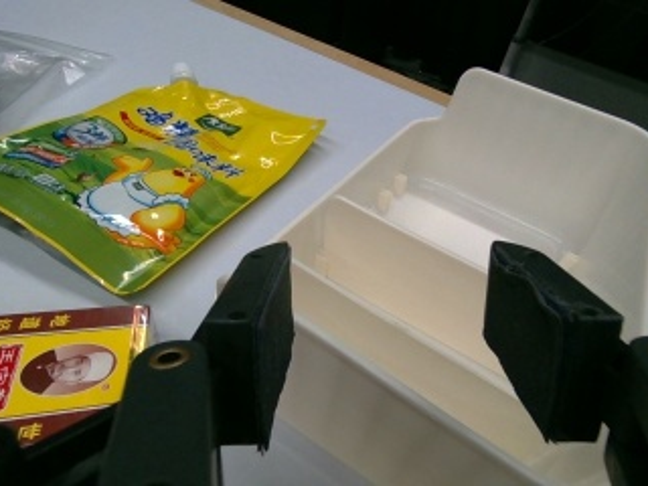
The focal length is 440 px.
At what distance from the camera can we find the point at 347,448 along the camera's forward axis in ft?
0.528

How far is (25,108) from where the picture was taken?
34.1 centimetres

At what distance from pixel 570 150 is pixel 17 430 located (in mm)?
308

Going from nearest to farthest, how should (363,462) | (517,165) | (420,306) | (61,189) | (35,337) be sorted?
(363,462) < (35,337) < (420,306) < (61,189) < (517,165)

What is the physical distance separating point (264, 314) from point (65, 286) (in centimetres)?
20.1

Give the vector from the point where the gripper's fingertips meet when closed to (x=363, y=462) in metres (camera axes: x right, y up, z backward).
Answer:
(-0.001, -0.075, -0.050)

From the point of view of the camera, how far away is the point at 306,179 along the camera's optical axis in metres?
0.324

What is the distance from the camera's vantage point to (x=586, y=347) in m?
0.066

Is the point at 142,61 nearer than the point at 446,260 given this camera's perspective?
No

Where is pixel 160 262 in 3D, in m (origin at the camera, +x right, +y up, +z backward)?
(-0.085, -0.010, -0.237)

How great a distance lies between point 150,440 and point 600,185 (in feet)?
0.957

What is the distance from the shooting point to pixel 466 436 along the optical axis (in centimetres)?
10.8

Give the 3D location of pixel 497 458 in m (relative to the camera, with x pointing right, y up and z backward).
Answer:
(0.043, -0.053, -0.105)

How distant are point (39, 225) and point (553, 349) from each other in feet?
0.802

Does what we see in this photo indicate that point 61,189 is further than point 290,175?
No

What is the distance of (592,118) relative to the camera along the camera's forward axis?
9.86 inches

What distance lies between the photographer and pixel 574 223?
0.285 metres

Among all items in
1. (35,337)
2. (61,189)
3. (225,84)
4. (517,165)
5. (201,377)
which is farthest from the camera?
(225,84)

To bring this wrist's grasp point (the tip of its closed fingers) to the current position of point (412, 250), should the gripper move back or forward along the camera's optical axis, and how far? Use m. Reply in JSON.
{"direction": "forward", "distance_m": 0.091}

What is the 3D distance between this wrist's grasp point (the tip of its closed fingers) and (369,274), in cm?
11.9

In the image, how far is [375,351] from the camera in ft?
0.581

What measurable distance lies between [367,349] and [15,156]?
235mm

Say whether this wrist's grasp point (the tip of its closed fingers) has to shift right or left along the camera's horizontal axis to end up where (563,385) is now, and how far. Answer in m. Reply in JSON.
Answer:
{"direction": "right", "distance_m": 0.023}

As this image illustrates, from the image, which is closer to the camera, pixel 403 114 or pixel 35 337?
pixel 35 337

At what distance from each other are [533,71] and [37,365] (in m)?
1.802

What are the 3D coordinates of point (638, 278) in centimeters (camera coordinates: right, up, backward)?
(12.2, -1.4, -16.2)

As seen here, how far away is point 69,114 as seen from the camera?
34.3cm
